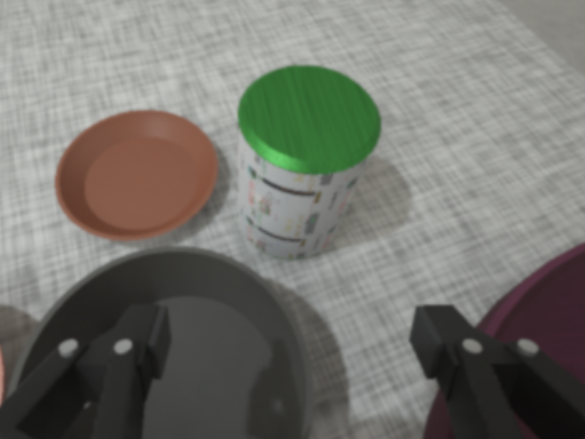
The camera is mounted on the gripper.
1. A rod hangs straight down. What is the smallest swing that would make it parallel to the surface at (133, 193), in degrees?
90
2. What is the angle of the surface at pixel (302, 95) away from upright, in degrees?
90
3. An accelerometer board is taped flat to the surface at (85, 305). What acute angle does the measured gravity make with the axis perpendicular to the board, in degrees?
87
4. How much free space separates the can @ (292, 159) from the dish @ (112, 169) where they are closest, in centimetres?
1.8
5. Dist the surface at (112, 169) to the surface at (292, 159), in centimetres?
17.4
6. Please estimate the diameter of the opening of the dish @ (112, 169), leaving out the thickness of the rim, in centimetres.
10.8
